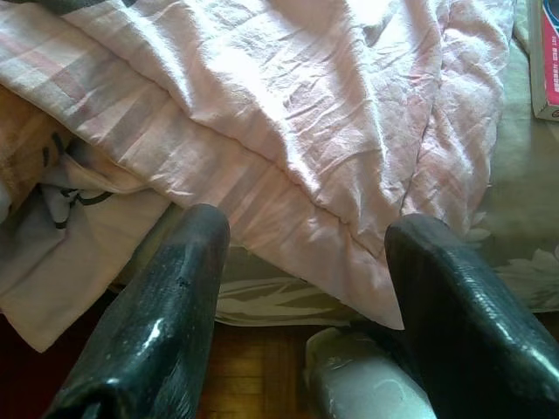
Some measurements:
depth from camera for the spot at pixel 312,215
approximately 0.229 meters
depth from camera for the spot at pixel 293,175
approximately 0.224 meters
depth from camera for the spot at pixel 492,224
approximately 0.245 meters
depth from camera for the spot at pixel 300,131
approximately 0.228 meters
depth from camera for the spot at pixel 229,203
approximately 0.230 meters
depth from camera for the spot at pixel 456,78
approximately 0.238 meters
